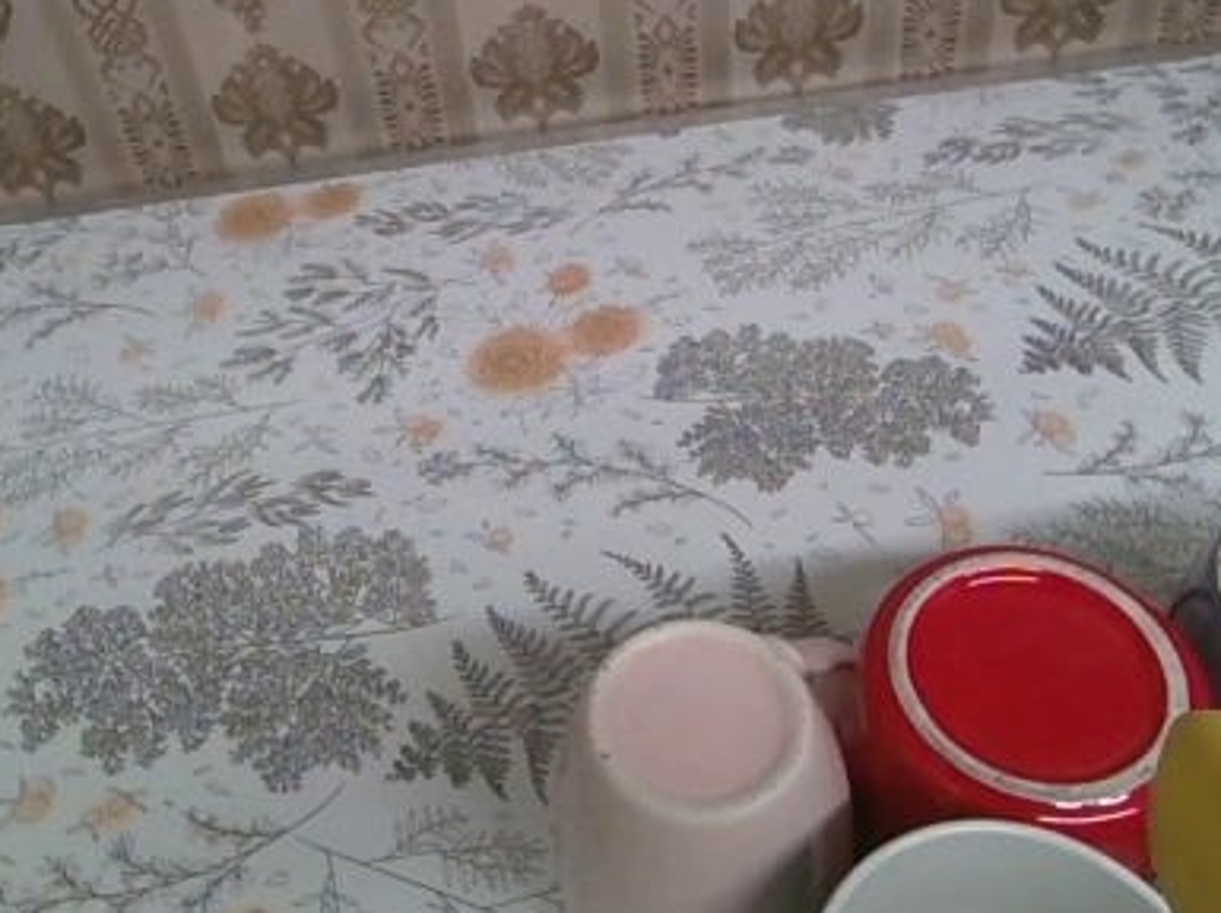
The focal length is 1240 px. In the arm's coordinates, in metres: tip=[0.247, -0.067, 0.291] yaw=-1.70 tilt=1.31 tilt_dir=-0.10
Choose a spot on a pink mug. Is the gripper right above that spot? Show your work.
Pink mug: at (699, 784)
Where the gripper would land: below the picture
Error right in the picture ≈ 0.019 m
Error up in the picture ≈ 0.093 m
Picture right, in the arm's axes = (cos(yaw), sin(yaw)) = (cos(-1.70), sin(-1.70)) = (-0.129, -0.992)
Picture up, in the arm's axes = (-sin(yaw), cos(yaw)) = (0.992, -0.129)
Move = error right × picture right + error up × picture up = 0.019 × (-0.129, -0.992) + 0.093 × (0.992, -0.129) = (0.090, -0.031) m
Target = tip + move = (0.247, -0.067) + (0.090, -0.031) = (0.337, -0.098) m
Length of the move = √(0.090² + (-0.031)²) = 0.095 m
Lined up (within 0.02 m)? 0.095 ≥ 0.02, so no
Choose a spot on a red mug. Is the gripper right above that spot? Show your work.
Red mug: at (1016, 689)
Where the gripper would land: below the picture
Error right in the picture ≈ 0.100 m
Error up in the picture ≈ 0.121 m
Picture right, in the arm's axes = (cos(yaw), sin(yaw)) = (cos(-1.70), sin(-1.70)) = (-0.129, -0.992)
Picture up, in the arm's axes = (-sin(yaw), cos(yaw)) = (0.992, -0.129)
Move = error right × picture right + error up × picture up = 0.100 × (-0.129, -0.992) + 0.121 × (0.992, -0.129) = (0.107, -0.115) m
Target = tip + move = (0.247, -0.067) + (0.107, -0.115) = (0.354, -0.182) m
Length of the move = √(0.107² + (-0.115)²) = 0.157 m
Lined up (within 0.02 m)? 0.157 ≥ 0.02, so no
